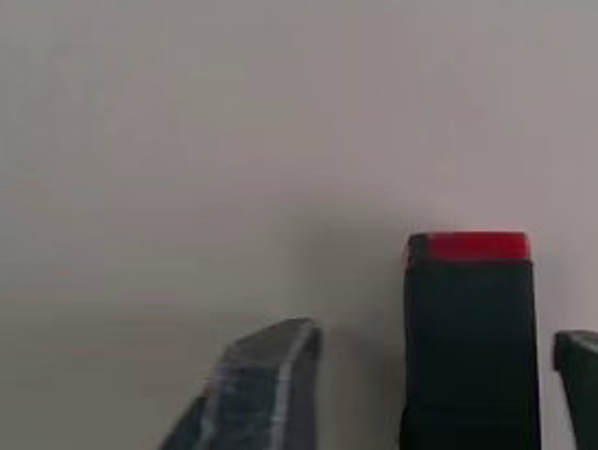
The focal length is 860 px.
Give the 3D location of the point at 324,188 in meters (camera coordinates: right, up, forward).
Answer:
(0.004, 0.005, 0.114)

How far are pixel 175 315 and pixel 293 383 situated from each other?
0.033m

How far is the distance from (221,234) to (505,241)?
1.46 inches

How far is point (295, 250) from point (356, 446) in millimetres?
26

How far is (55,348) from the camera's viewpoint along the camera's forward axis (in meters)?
0.110

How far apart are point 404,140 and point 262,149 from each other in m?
0.019

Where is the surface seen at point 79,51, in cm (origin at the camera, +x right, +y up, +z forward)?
(-2.8, 2.3, 11.6)

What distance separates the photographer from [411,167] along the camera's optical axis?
0.114 m

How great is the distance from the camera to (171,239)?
11.3cm

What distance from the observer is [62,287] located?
0.366 ft

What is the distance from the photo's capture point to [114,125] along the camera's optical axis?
115mm

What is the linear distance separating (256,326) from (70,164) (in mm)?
32

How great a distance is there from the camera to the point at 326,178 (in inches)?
4.48

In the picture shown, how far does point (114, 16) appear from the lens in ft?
0.384

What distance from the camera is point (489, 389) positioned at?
94 millimetres

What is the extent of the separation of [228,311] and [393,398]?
0.078ft

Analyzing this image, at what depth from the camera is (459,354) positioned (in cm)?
9.4

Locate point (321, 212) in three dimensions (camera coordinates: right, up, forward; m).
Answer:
(0.003, 0.001, 0.113)
